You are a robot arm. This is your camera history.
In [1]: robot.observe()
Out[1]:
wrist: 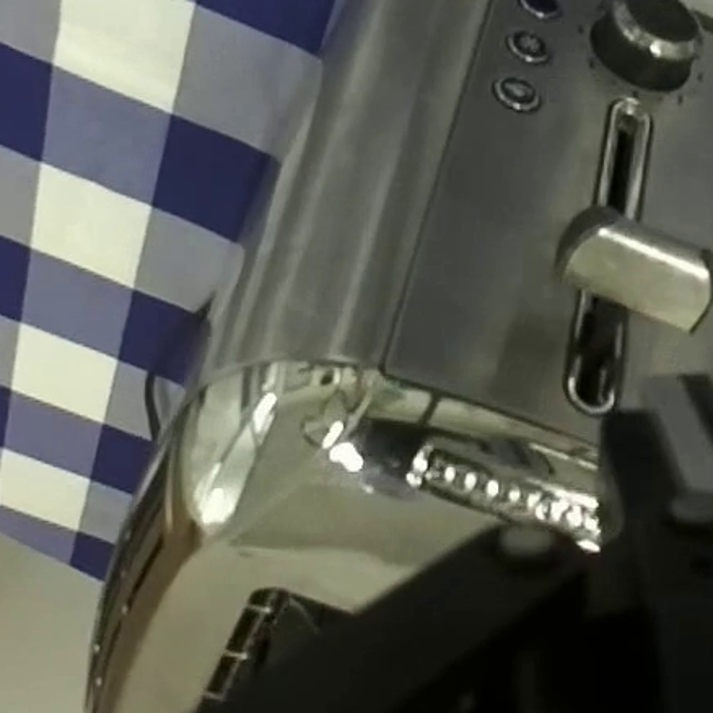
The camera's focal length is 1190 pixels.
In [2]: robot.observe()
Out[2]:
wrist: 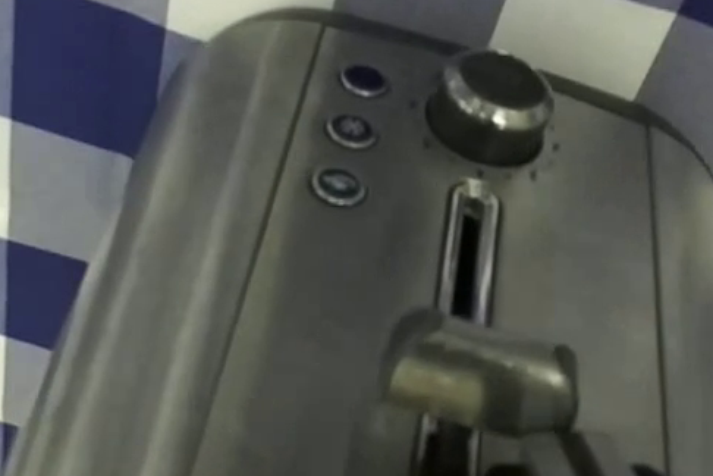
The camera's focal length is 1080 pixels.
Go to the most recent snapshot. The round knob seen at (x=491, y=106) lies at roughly twenty-two centimetres from the camera.
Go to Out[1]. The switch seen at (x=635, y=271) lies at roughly twenty-four centimetres from the camera.
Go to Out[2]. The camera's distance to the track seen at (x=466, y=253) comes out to twenty-one centimetres.
